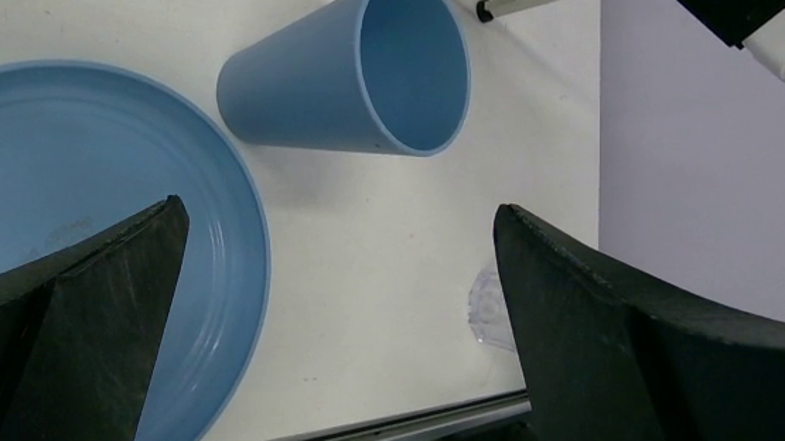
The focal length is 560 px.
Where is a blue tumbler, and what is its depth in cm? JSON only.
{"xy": [307, 82], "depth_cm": 25.8}
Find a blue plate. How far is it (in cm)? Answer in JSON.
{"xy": [33, 156], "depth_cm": 24.9}
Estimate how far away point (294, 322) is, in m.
0.359
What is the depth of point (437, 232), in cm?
47.8
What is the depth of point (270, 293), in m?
0.346
